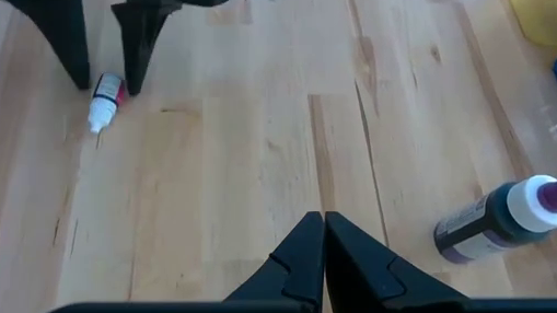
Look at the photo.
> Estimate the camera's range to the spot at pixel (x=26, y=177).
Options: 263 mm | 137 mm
263 mm
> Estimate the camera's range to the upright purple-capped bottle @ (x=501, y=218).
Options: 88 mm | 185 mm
185 mm
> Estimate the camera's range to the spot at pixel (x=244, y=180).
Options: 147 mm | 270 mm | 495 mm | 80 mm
270 mm
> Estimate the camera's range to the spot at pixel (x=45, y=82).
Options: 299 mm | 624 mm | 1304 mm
299 mm
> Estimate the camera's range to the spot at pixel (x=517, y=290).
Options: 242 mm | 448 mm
242 mm
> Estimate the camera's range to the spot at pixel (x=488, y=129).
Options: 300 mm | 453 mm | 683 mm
300 mm
